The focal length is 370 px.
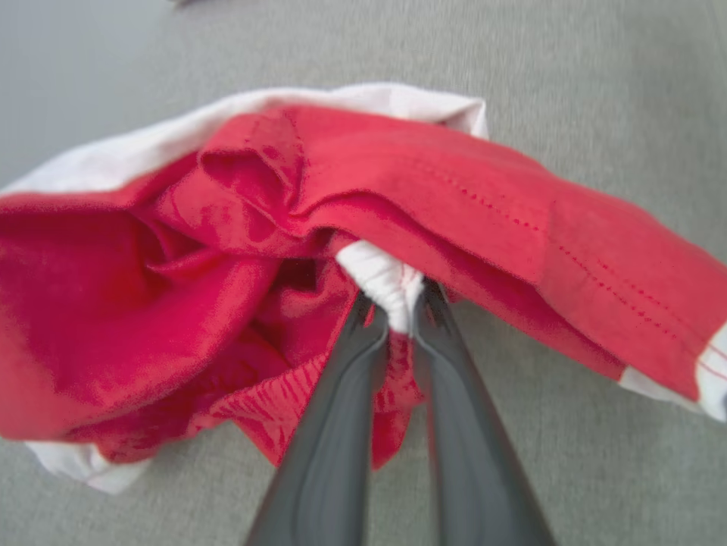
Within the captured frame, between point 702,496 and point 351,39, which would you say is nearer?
point 702,496

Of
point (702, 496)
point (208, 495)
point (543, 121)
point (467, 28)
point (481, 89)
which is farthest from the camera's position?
point (467, 28)

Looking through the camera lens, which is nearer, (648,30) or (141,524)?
(141,524)

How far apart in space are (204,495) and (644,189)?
9.85 inches

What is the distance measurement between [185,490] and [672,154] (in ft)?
0.94

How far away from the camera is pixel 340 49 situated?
0.895 ft

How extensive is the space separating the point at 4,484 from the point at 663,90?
441 mm

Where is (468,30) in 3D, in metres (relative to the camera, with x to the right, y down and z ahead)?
(0.071, -0.165, 0.238)

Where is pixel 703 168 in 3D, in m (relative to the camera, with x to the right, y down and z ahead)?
(0.167, -0.051, 0.164)

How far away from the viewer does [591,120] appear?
0.611ft

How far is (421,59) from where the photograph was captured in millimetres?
239

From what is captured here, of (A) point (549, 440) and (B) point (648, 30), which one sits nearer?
(A) point (549, 440)

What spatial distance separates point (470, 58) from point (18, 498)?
0.38m

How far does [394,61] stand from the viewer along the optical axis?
0.810ft

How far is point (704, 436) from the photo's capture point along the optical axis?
0.13 metres

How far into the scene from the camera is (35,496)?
0.21 m

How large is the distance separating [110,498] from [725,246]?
314 millimetres

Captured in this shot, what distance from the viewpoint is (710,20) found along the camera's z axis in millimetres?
196

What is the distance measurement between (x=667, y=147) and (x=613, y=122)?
2.9cm

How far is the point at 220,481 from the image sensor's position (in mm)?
171

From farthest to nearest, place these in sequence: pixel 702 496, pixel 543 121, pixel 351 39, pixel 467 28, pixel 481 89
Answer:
pixel 351 39 > pixel 467 28 > pixel 481 89 > pixel 543 121 > pixel 702 496

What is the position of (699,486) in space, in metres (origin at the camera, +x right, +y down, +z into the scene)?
(0.122, 0.078, 0.123)

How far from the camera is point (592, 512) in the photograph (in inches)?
5.02
